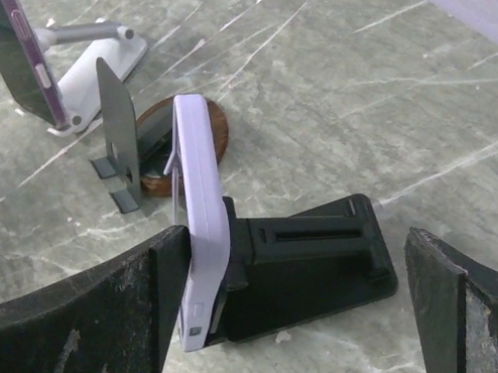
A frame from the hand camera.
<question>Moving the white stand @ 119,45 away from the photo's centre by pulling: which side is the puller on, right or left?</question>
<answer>left</answer>
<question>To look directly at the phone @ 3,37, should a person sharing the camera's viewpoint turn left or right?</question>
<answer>left</answer>
